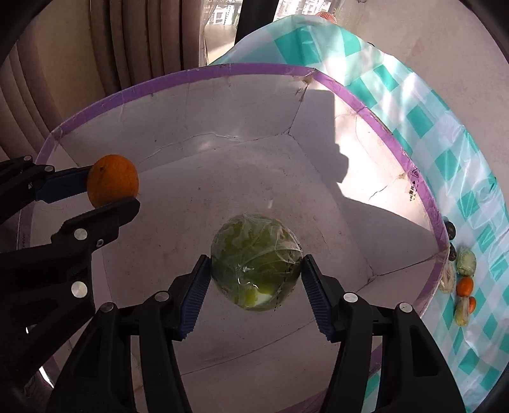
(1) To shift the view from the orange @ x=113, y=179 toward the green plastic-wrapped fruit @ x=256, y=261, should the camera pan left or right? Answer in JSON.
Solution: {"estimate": "right"}
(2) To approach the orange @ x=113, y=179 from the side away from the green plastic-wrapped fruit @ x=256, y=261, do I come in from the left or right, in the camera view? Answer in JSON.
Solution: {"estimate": "left"}
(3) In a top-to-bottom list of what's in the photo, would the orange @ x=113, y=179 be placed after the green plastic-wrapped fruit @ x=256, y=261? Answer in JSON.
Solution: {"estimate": "no"}
